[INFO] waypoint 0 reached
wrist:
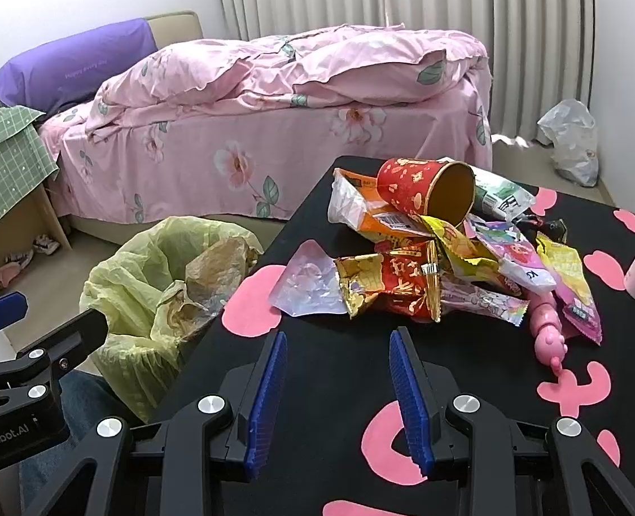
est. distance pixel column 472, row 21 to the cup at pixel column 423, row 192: 85 inches.
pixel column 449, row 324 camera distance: 11 inches.
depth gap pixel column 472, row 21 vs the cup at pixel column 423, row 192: 54 inches.
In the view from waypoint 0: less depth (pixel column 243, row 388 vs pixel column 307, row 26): Pixel column 243, row 388.
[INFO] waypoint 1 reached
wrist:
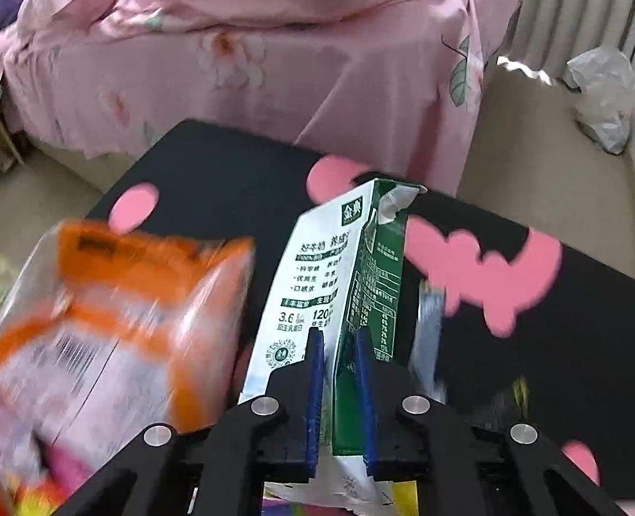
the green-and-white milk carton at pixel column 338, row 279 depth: 6 inches.
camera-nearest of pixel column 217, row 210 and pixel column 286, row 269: Pixel column 286, row 269.
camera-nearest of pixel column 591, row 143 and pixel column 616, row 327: Pixel column 616, row 327.
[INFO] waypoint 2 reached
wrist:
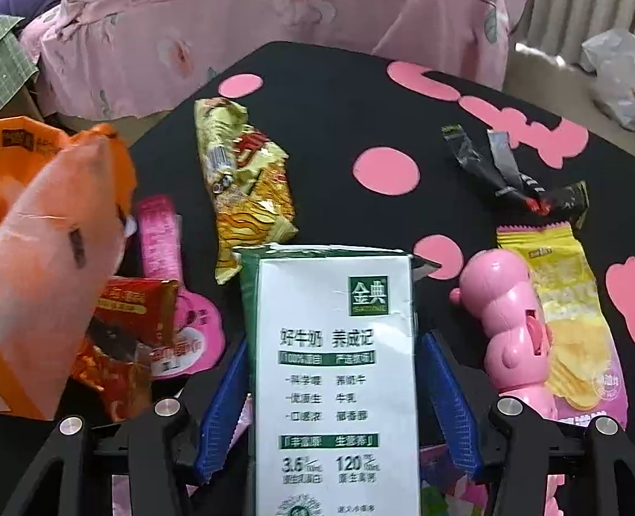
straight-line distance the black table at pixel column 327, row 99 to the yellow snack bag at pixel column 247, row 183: 5 inches.
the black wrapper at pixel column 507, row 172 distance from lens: 7 inches.
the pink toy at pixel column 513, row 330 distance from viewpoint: 5 inches.
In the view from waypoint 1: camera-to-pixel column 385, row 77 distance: 11 inches.
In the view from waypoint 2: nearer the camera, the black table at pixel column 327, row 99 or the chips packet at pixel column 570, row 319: The chips packet.
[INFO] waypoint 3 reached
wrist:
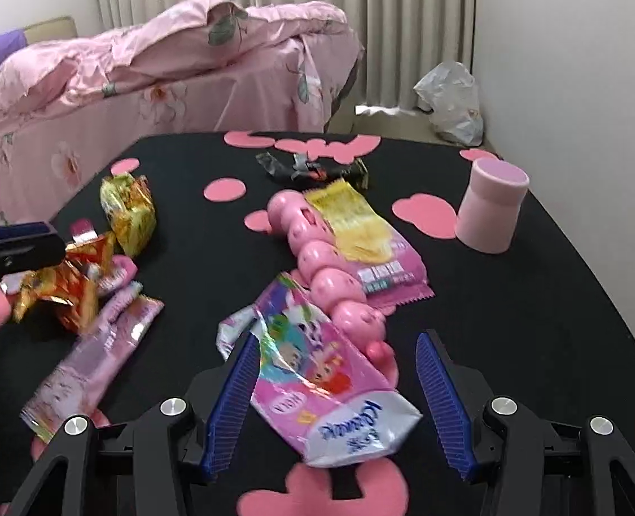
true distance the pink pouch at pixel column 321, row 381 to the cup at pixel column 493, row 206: 7 inches.
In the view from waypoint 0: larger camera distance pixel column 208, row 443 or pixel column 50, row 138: Pixel column 50, row 138.
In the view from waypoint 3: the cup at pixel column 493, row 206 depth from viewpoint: 10 inches.
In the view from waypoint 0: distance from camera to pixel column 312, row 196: 18 inches.
